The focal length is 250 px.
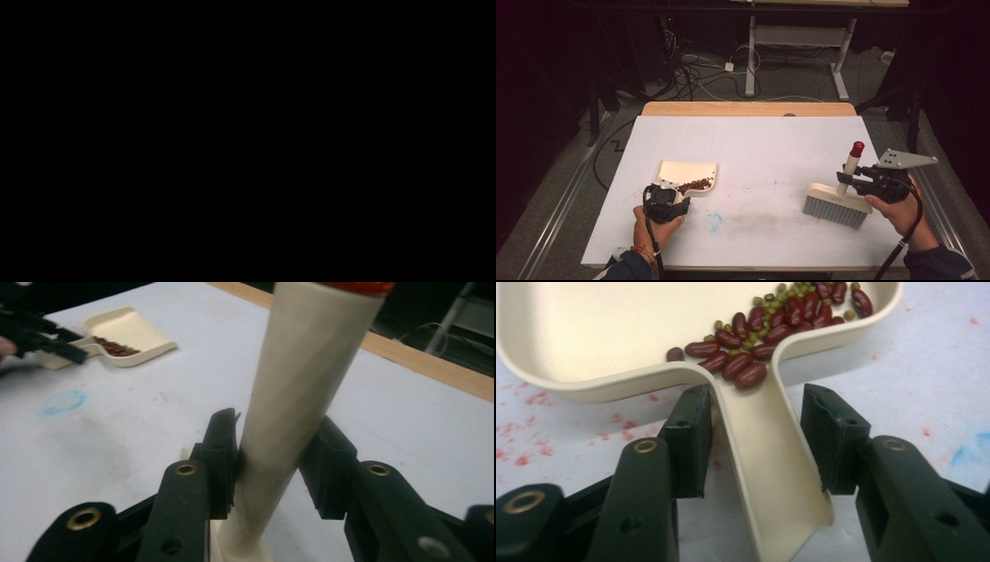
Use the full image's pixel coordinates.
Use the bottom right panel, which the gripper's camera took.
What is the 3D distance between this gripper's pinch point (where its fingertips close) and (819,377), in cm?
3.7

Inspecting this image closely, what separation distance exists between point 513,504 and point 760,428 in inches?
3.23

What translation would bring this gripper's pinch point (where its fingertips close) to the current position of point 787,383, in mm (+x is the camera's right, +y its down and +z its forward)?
(16, -13, 10)

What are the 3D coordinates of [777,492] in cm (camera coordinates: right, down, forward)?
(1.4, 2.9, 10.3)

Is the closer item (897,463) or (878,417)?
(897,463)

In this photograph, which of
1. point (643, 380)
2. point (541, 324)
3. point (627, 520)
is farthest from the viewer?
point (541, 324)

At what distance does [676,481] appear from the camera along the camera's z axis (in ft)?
0.259

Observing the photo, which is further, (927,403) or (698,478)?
(927,403)

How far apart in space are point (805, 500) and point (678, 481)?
53mm

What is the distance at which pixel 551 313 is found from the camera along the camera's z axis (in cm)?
12.6

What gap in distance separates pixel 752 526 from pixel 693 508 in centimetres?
2.4

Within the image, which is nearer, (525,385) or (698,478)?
(698,478)

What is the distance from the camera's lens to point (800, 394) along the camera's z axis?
0.116 metres

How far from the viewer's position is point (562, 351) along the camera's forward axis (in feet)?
0.392

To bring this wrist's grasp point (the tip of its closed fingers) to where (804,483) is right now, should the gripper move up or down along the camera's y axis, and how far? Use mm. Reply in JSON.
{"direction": "down", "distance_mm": 30}

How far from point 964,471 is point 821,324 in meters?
0.090

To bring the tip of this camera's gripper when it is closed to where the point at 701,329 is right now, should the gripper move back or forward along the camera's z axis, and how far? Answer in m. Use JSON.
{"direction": "forward", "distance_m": 0.018}

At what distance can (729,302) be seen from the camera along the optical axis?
0.131m

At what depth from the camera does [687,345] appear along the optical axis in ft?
0.386

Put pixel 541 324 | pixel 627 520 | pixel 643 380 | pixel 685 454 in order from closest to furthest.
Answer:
1. pixel 627 520
2. pixel 685 454
3. pixel 643 380
4. pixel 541 324

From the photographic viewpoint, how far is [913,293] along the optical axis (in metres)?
0.137

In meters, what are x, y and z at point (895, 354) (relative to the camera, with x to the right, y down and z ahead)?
(0.075, -0.033, 0.125)

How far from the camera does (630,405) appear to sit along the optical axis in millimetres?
112

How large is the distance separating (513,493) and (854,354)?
13.6 cm

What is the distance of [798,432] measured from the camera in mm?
105

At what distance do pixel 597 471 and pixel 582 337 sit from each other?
67mm

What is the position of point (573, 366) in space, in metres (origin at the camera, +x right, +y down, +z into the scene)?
(-0.079, -0.026, 0.117)
